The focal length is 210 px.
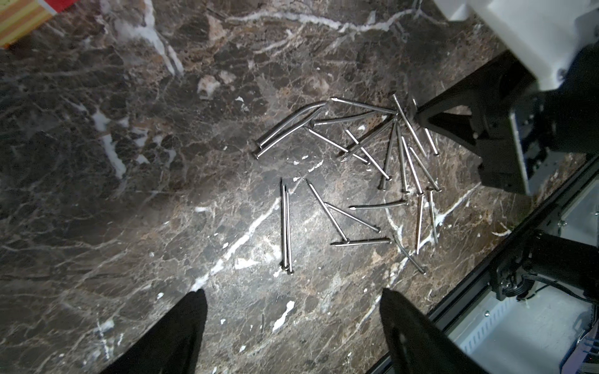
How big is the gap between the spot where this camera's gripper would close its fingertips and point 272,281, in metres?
0.10

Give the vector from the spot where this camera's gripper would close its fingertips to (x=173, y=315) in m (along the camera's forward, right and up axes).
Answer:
(-0.019, -0.044, 0.005)

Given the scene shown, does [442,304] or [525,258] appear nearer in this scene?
[442,304]

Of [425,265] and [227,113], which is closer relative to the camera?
[227,113]

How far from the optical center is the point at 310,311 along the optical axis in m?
0.21

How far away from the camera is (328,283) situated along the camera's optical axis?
8.35 inches

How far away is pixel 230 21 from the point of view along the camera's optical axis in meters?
0.15

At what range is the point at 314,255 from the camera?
0.20 metres

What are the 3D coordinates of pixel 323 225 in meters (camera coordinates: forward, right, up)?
(0.200, 0.028, -0.039)

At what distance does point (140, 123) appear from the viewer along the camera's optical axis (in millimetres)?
135

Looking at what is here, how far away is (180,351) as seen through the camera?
0.08 m

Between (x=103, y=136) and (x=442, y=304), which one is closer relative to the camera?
(x=103, y=136)

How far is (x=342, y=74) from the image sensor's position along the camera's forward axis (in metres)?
0.18

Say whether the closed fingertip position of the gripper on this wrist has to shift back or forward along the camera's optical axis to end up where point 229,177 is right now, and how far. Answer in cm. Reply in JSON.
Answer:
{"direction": "forward", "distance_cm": 6.6}

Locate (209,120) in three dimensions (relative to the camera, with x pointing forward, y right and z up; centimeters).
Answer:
(15.0, -6.0, 4.1)

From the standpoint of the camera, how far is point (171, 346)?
2.80 inches

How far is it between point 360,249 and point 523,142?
5.81 inches

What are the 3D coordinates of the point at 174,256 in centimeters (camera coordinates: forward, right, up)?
(15.4, -8.7, -5.1)

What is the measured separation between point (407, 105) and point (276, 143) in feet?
0.49

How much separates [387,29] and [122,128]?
229 mm

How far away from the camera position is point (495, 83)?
0.14 metres

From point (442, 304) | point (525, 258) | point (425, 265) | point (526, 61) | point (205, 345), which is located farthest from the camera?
point (525, 258)

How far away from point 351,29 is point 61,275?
0.27m

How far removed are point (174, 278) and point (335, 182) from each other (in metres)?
0.15

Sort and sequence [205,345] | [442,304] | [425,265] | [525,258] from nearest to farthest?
[205,345] → [425,265] → [442,304] → [525,258]

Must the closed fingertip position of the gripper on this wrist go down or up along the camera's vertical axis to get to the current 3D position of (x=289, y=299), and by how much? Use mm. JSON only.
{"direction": "down", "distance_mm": 53}

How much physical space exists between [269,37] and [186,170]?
11.1 centimetres
